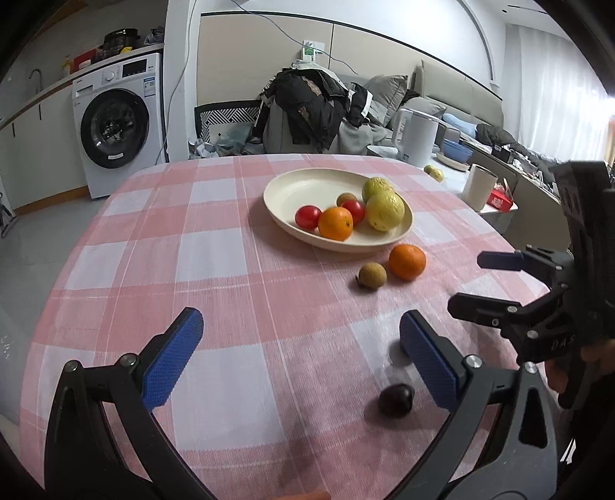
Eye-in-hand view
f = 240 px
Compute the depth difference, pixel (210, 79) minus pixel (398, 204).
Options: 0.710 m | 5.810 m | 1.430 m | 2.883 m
1.430 m
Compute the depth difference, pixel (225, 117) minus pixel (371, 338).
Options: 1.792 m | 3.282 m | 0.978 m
1.792 m
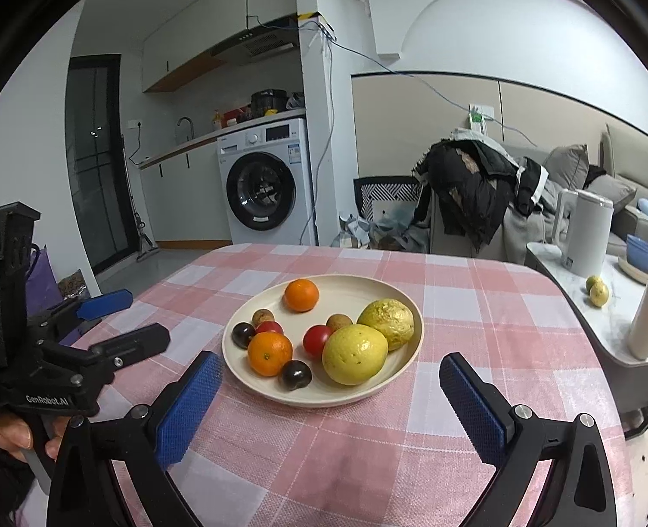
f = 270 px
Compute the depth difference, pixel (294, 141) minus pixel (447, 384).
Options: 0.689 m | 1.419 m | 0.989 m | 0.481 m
1.419 m
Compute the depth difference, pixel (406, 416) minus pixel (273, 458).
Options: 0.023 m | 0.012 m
0.023 m
